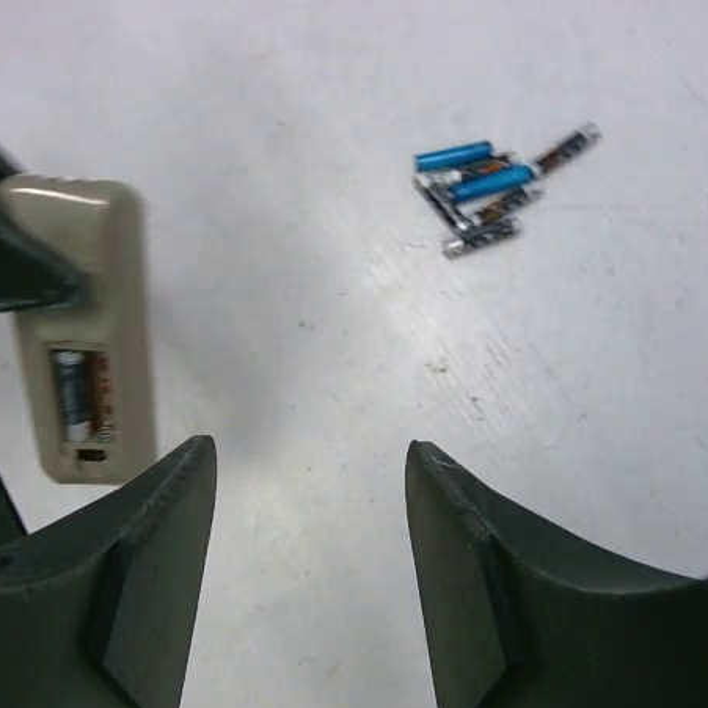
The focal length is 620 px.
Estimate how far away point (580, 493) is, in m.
0.325
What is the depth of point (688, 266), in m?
0.326
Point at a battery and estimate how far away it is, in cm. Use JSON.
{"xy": [69, 394], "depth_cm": 23.4}
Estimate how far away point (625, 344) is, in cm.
32.8
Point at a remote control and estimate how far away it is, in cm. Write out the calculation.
Location: (76, 322)
Edge pixels: (16, 337), (148, 318)
Size in pixels = √((148 - 16)² + (337 - 318)²) = 133 px
Actual size ≈ 4.8 cm
Distance from the camera = focal length · actual size / size in pixels = 620 · 4.8 / 133 = 22.4 cm
